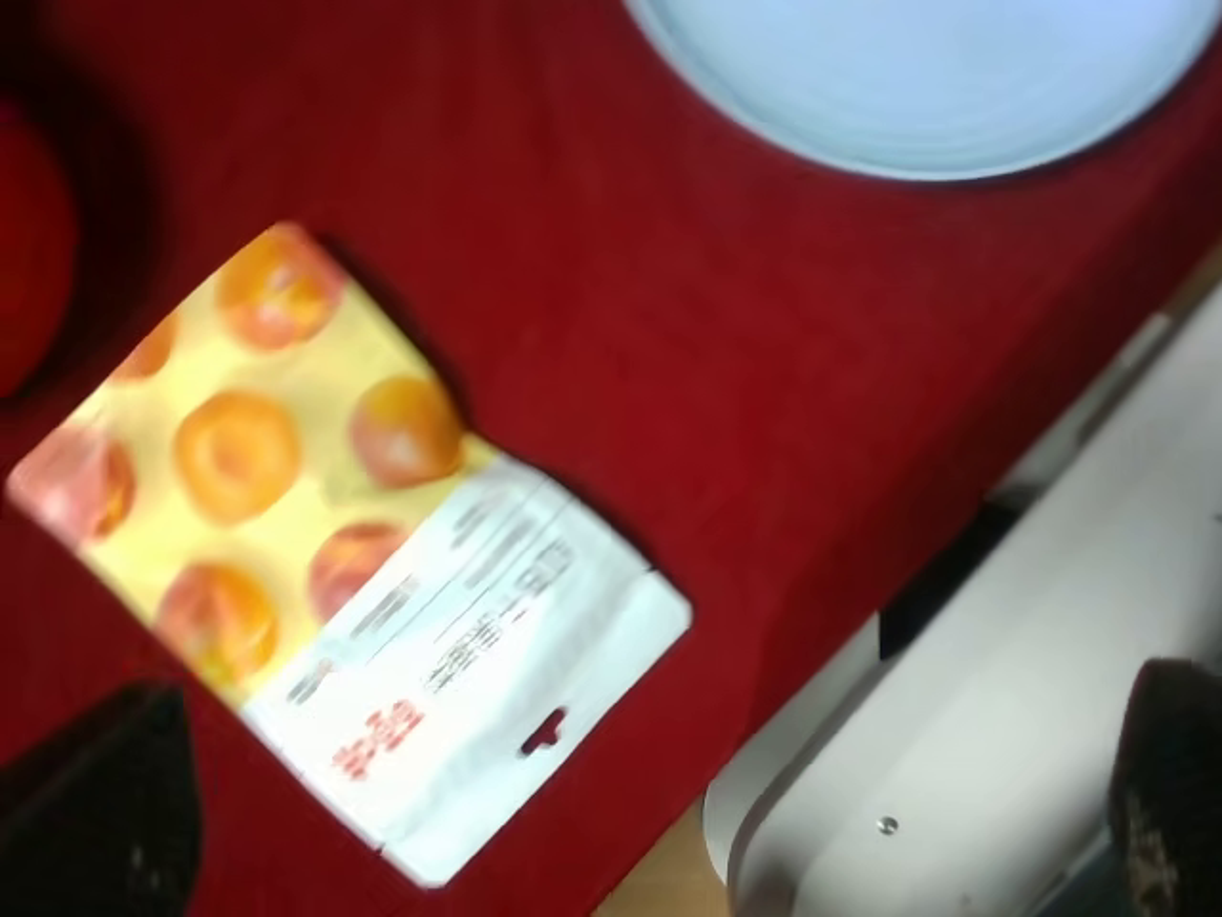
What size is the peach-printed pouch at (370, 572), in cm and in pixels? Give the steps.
Real size ≈ 21.5 cm
Edges: (138, 346), (564, 760)
Size in the image = sqrt((564 - 138)^2 + (760 - 346)^2) = 594 px
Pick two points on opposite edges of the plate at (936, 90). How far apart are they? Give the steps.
Real size ≈ 16.5 cm
Edges: (695, 89), (1169, 89)
Size in the image = 1169 - 695 = 474 px
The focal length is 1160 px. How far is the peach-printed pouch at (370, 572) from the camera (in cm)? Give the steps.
Distance = focal length * real size / size in the image = 1160 * 21.5 / 594 = 42.0 cm
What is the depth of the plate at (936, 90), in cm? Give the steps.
Distance = focal length * real size / size in the image = 1160 * 16.5 / 474 = 40.4 cm
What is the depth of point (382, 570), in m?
0.410
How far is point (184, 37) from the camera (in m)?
0.433
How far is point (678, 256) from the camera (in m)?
0.422
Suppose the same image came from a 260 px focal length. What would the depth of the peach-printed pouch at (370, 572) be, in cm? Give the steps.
Distance = focal length * real size / size in the image = 260 * 21.5 / 594 = 9.4 cm
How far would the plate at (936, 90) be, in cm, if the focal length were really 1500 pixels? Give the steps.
Distance = focal length * real size / size in the image = 1500 * 16.5 / 474 = 52.2 cm
